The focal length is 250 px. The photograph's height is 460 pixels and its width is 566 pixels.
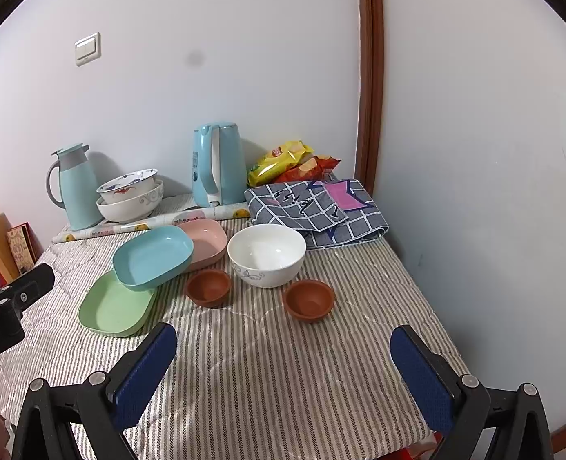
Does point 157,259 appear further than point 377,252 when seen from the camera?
No

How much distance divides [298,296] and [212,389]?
18.2 centimetres

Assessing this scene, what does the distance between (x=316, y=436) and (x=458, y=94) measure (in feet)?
1.921

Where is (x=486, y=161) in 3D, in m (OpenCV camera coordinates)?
(0.346, -0.128, 0.315)

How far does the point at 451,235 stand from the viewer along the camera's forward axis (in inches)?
17.16

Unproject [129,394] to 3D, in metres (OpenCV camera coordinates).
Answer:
(-0.051, 0.053, 0.058)

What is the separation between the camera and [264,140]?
701 mm

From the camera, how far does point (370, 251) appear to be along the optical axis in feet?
1.555

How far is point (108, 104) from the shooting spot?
53.5 centimetres

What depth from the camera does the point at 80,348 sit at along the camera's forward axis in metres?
0.269

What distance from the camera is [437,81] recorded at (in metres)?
0.383

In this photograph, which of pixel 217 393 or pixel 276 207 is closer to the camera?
pixel 217 393

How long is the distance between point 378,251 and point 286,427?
1.198 feet

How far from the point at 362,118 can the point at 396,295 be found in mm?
540

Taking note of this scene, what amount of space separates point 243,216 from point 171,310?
0.281 metres

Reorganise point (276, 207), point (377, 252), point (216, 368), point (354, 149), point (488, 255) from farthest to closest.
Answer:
point (354, 149)
point (276, 207)
point (377, 252)
point (488, 255)
point (216, 368)

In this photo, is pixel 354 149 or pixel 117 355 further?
pixel 354 149

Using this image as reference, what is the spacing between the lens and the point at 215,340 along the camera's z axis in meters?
0.310

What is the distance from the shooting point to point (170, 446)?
0.180 metres

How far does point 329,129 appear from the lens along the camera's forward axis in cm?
71.4

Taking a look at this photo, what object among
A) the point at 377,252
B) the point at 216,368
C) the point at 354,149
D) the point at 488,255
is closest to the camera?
the point at 216,368

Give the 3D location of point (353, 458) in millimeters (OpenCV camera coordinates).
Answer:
(76, 239, 176)

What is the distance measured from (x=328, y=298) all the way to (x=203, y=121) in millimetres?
574
